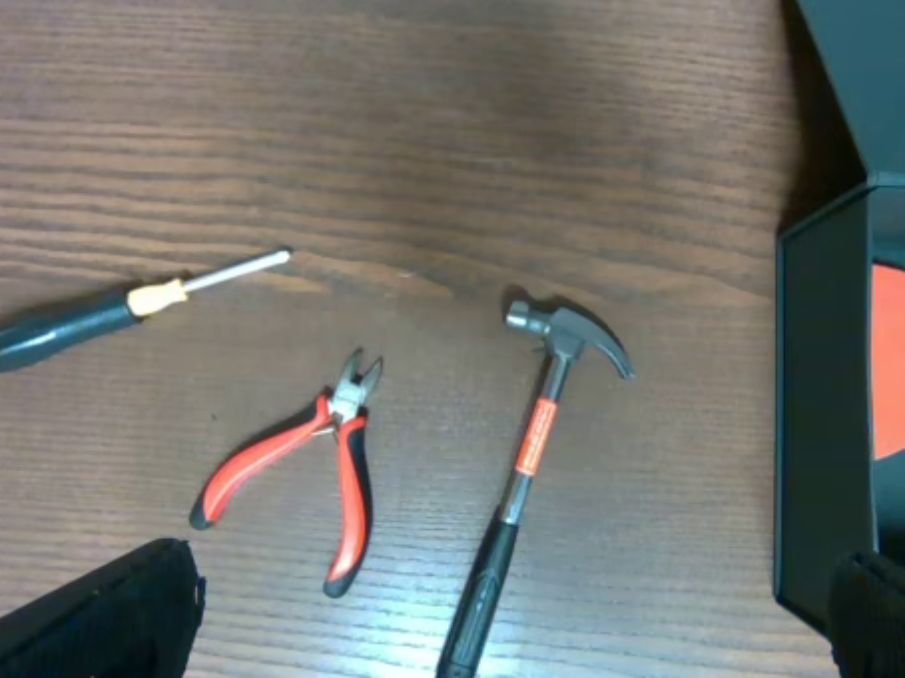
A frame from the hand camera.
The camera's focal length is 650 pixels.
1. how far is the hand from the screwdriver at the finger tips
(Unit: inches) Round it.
The screwdriver is 12 inches away.
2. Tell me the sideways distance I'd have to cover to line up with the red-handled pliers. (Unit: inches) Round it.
3 inches left to line up with the red-handled pliers.
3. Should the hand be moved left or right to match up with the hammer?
The hammer? right.
